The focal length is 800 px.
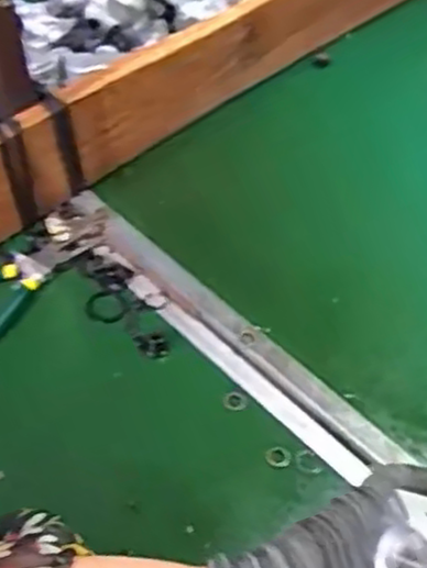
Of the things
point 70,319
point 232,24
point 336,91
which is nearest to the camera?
point 70,319

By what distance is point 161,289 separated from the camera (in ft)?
2.164

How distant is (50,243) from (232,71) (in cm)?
24.2

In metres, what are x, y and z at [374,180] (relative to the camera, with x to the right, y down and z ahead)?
(0.159, -0.101, 0.784)

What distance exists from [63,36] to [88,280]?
0.861 ft

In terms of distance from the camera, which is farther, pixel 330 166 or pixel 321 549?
pixel 330 166

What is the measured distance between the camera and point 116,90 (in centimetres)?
67.5

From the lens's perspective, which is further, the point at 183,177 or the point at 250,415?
the point at 183,177

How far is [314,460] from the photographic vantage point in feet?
1.831

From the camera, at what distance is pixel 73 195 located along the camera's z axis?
0.705m

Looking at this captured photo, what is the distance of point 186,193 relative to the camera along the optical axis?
2.497 ft

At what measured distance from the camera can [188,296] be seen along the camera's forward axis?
65.2 centimetres

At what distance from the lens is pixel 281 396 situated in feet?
1.941

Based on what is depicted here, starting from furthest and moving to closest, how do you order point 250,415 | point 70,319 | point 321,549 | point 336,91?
point 336,91
point 70,319
point 250,415
point 321,549

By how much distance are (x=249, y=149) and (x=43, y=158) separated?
217 mm

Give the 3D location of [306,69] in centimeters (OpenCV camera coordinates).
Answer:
(9.6, -21.6, 83.2)

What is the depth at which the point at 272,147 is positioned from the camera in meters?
0.796

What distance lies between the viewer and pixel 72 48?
2.500 feet

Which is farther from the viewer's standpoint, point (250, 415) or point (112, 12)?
point (112, 12)

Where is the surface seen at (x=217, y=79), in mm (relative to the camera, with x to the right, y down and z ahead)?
(5, -187, 763)

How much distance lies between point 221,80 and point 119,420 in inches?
13.85

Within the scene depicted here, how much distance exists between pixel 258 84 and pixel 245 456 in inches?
15.95

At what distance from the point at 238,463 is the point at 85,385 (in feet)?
0.428
